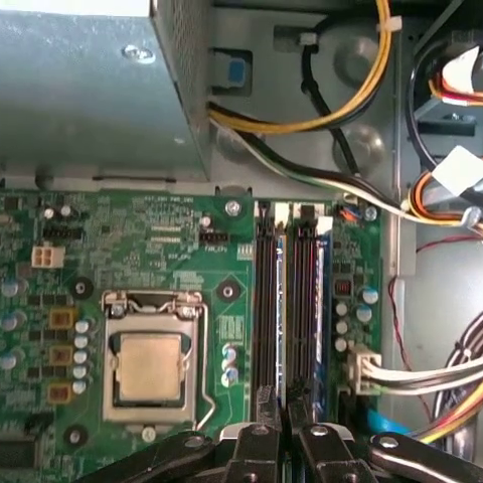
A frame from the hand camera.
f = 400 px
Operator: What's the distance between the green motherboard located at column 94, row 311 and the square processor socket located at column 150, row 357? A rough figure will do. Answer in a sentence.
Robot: The vector from the green motherboard located at column 94, row 311 to the square processor socket located at column 150, row 357 has a length of 4 centimetres.
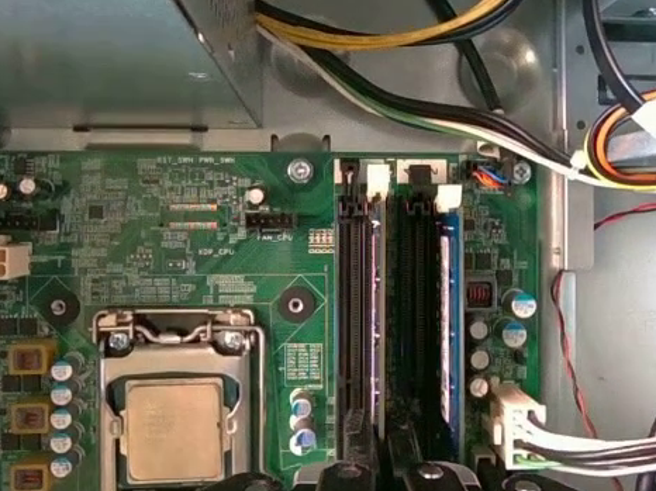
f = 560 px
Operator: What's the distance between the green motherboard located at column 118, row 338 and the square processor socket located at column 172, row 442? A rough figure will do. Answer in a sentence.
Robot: The vector from the green motherboard located at column 118, row 338 to the square processor socket located at column 172, row 442 has a length of 4 centimetres.
